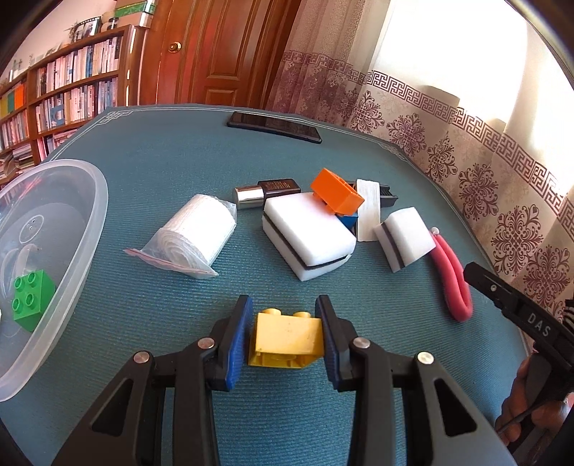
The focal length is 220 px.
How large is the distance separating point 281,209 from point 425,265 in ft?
0.534

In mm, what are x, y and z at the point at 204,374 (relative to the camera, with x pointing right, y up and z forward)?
(-26, -44, 62)

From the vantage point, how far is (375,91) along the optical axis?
0.446 m

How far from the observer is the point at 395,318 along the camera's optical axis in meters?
0.144

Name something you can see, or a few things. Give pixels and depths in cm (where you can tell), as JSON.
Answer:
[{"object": "silver cap", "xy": [248, 196], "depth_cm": 17.1}, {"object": "yellow toy brick", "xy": [287, 339], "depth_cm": 8.9}, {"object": "large white sponge", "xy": [307, 238], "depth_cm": 13.7}, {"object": "orange brick", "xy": [337, 192], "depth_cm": 15.0}, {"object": "clear plastic bowl", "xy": [86, 229]}, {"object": "small sponge", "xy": [404, 238], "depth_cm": 16.3}]

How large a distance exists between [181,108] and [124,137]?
17.0 centimetres

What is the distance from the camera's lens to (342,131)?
45.2 centimetres

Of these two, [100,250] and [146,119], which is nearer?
[100,250]

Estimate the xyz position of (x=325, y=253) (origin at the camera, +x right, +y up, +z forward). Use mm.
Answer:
(27, -6, 136)

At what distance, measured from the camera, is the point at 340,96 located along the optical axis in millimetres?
634

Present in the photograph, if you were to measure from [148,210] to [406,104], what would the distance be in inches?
25.18

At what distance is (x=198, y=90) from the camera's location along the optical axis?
3.030 feet

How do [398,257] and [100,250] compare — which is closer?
[100,250]

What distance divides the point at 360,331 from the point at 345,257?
5.4 cm

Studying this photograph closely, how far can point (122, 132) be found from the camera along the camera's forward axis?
0.246 metres

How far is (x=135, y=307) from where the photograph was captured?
0.340ft

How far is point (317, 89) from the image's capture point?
62.3 centimetres

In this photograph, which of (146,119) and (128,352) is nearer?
(128,352)
